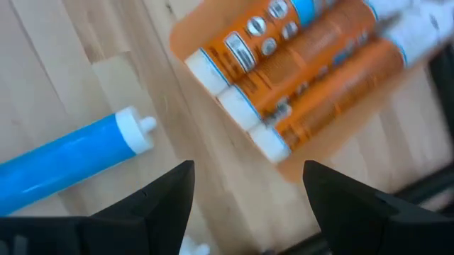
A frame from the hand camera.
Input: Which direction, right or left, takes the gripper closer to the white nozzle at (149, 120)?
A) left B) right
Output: A
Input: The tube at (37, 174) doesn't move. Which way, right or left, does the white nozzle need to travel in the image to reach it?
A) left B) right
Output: A
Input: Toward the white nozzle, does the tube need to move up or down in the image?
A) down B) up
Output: B
